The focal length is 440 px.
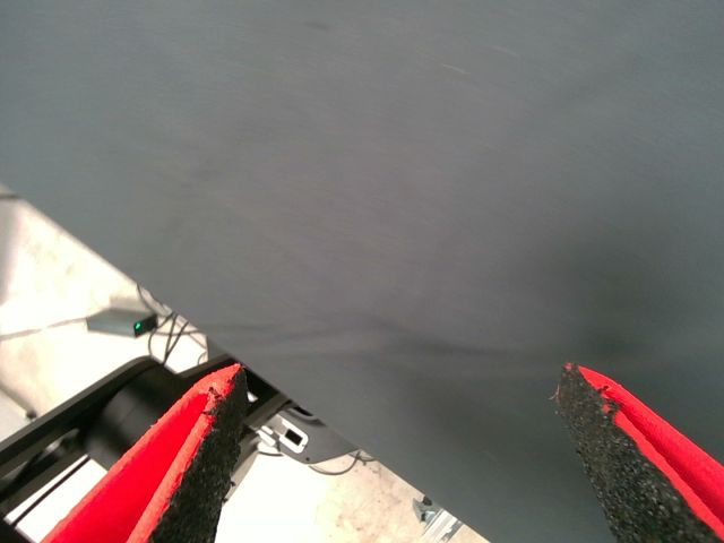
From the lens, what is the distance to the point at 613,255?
5.74 inches

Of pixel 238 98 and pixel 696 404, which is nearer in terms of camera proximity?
pixel 696 404

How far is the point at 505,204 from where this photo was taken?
0.501ft

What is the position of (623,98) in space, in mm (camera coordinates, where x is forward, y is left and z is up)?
(133, -80, 56)

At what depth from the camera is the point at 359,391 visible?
0.19 metres

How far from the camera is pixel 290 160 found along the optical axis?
0.17 metres

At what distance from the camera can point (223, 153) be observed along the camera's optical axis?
18.3 cm

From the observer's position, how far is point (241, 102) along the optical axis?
17.4cm

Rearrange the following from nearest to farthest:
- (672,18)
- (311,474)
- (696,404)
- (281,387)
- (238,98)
(672,18)
(696,404)
(238,98)
(281,387)
(311,474)

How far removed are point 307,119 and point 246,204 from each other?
1.77 inches

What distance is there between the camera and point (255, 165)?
18.0 centimetres

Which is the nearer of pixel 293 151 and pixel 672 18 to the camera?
pixel 672 18

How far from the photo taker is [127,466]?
66 millimetres

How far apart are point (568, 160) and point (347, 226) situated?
82 millimetres

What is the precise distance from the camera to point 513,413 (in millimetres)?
173

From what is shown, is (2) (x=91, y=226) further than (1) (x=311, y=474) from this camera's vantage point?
No

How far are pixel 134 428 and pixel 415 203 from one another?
0.43m

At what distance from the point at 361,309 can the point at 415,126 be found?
7.5cm

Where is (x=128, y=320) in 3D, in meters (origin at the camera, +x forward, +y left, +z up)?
(1.589, 0.870, -0.149)

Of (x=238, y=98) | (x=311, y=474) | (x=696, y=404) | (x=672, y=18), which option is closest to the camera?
(x=672, y=18)

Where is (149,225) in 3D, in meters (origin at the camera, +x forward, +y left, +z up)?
(0.206, 0.102, 0.026)

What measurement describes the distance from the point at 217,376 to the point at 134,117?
157 millimetres

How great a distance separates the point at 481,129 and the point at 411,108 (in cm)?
2.6
